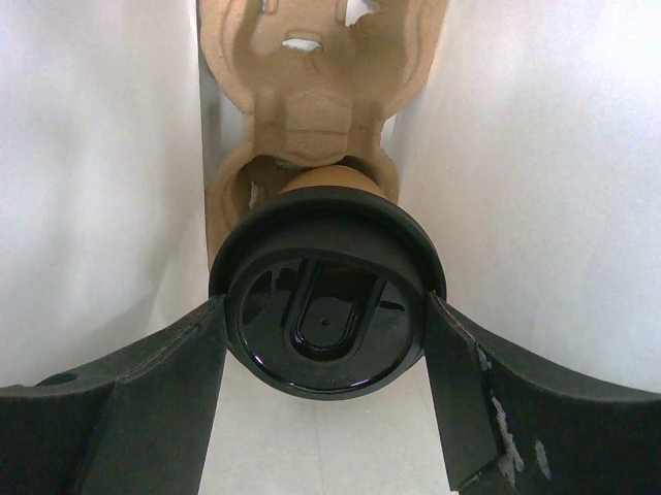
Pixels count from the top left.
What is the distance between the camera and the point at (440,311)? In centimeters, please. 12.5 cm.
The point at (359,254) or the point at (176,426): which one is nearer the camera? The point at (176,426).
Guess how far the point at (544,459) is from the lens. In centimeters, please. 6.5 cm.
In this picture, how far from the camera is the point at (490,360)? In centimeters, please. 8.8 cm.
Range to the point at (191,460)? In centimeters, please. 10.6 cm.
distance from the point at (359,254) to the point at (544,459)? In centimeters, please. 7.3 cm.
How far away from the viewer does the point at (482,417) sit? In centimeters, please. 8.9 cm.
